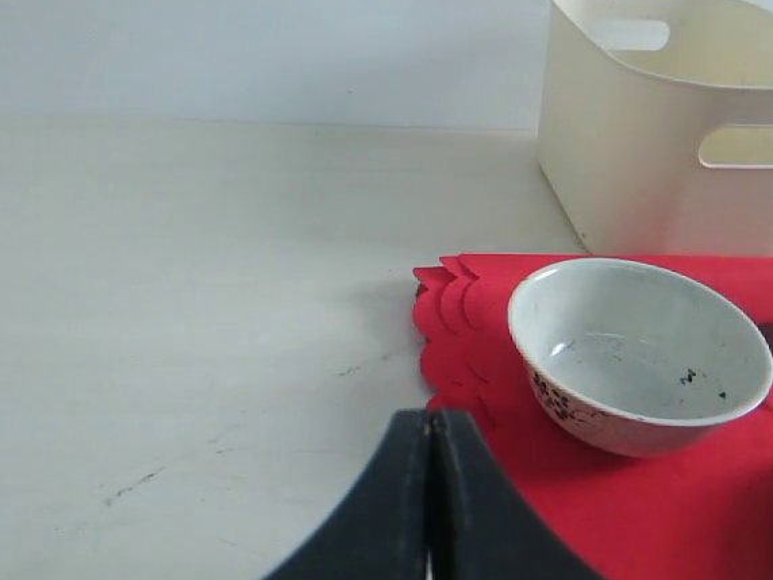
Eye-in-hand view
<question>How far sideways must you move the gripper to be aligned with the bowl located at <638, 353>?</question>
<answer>11.5 cm to the right.</answer>
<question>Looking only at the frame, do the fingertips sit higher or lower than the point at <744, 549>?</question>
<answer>Higher.</answer>
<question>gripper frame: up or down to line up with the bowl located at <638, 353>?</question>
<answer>Down.</answer>
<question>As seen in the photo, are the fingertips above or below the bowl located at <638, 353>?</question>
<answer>Below.</answer>
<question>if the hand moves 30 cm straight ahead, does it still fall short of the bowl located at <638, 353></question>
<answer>No.</answer>
